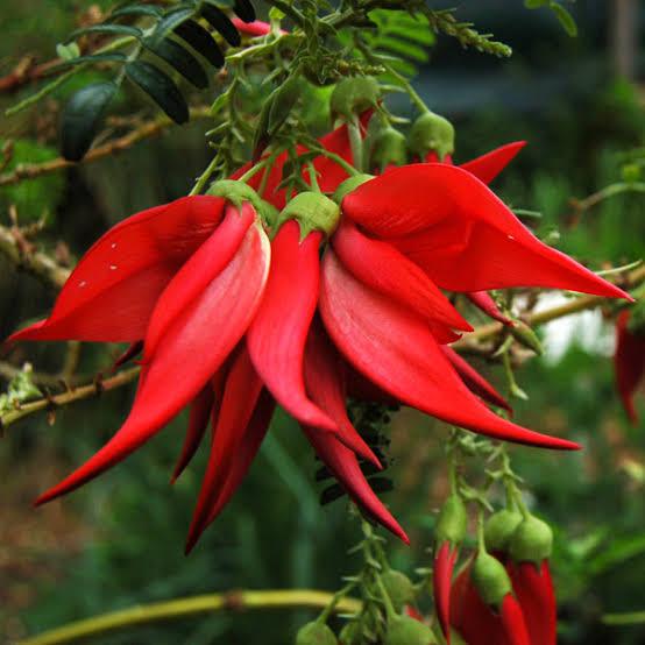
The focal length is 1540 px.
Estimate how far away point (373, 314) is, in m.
0.257
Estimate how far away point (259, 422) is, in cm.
25.9
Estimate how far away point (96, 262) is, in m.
0.262
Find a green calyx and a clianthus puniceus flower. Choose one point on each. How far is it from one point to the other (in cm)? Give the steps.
Green calyx: at (241, 197), depth ≈ 27.0 cm
Clianthus puniceus flower: at (300, 313), depth ≈ 24.9 cm
Gap across the image ≈ 2.3 cm
Depth gap = 27.0 - 24.9 = 2.1 cm
Total distance = √(gap across the image² + depth gap²) = √(2.3² + 2.1²) = 3.1 cm
